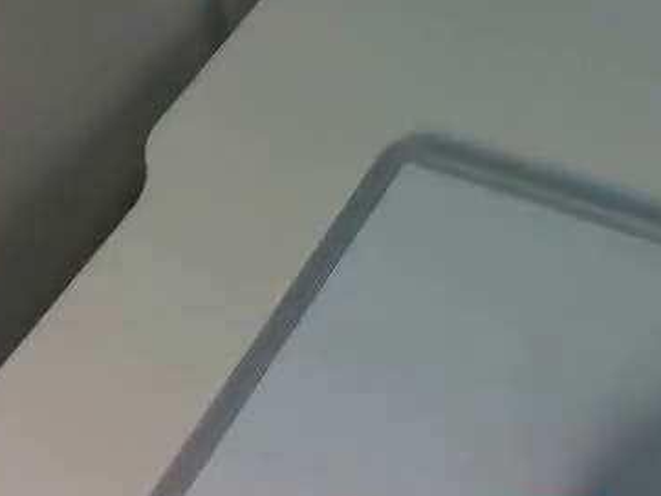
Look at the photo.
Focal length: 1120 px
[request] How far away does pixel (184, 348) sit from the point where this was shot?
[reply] Approximately 65.1 centimetres.
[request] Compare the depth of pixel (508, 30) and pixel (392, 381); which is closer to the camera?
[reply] Pixel (392, 381).
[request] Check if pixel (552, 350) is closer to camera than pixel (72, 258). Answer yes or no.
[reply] Yes.
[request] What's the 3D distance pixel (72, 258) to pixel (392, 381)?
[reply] Approximately 29.8 centimetres.
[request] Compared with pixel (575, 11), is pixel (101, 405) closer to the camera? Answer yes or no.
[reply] Yes.
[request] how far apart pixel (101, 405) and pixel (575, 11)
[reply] Approximately 39.9 centimetres.
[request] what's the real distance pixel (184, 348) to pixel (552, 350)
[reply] Approximately 21.0 centimetres.
